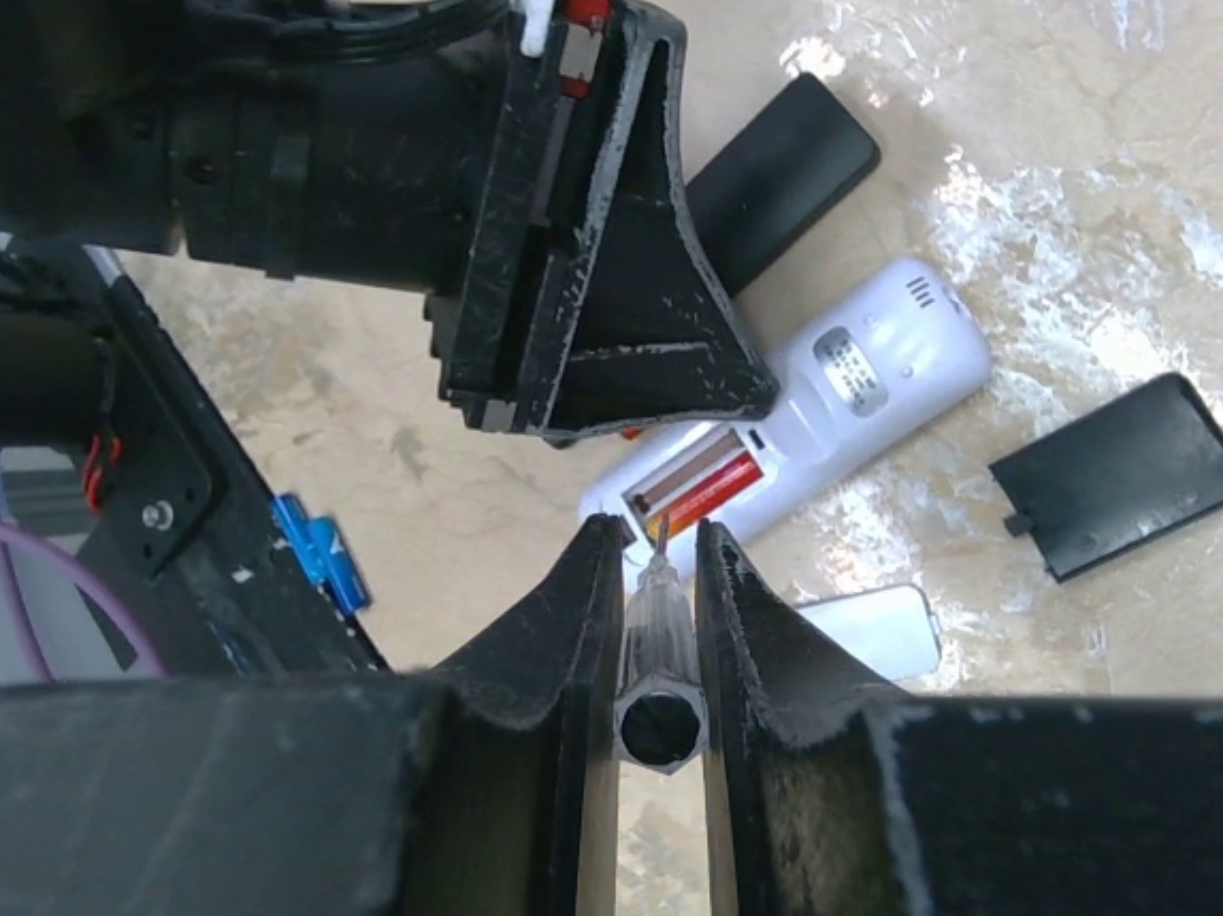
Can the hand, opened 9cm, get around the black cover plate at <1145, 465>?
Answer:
yes
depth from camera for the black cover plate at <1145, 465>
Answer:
~22.7cm
